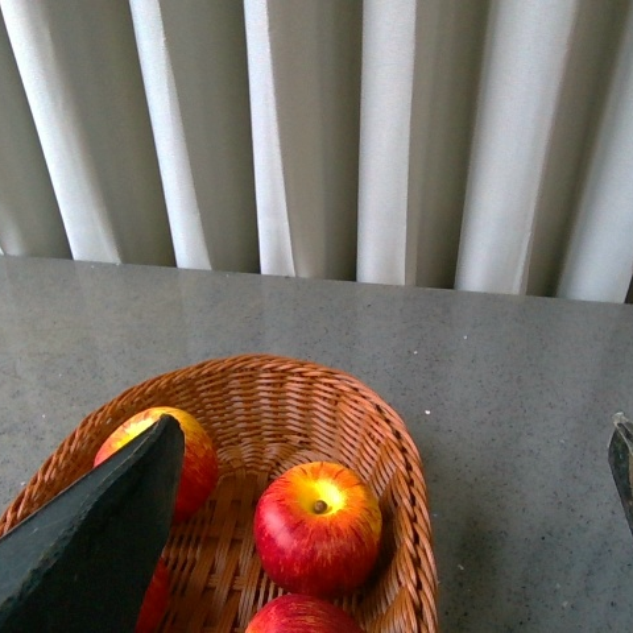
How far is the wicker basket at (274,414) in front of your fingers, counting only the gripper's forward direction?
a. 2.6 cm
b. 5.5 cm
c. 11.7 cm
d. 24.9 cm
d
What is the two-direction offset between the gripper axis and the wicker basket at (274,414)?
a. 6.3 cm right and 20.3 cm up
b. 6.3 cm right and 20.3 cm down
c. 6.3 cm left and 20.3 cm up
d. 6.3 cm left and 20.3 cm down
d
